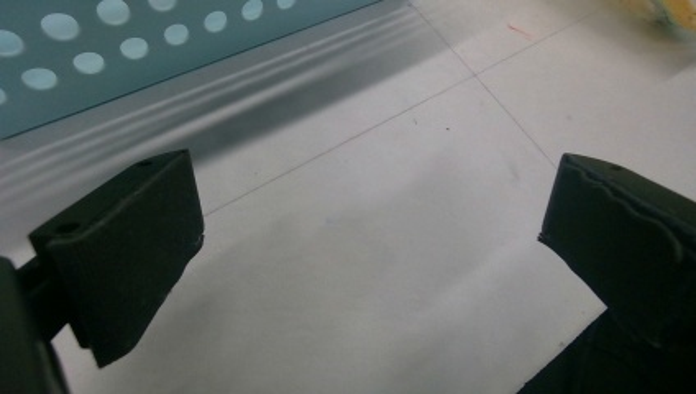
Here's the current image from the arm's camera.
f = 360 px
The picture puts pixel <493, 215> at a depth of 14.4 centimeters.
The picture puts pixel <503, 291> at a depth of 13.2 centimeters.
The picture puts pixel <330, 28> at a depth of 16.9 centimeters.
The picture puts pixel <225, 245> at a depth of 12.7 centimeters.
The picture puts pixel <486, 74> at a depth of 17.1 centimeters.
